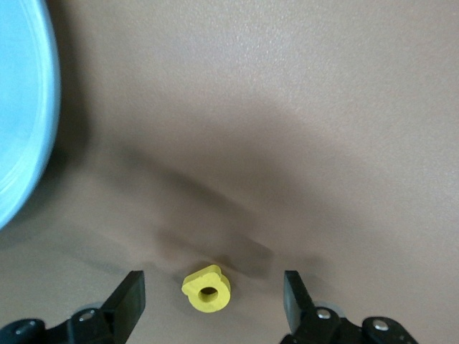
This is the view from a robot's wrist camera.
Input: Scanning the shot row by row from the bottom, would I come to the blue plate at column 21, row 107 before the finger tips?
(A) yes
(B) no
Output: (B) no
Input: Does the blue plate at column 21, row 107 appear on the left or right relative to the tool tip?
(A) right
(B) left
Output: (B) left
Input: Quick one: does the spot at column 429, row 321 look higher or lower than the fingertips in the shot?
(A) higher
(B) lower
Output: (B) lower
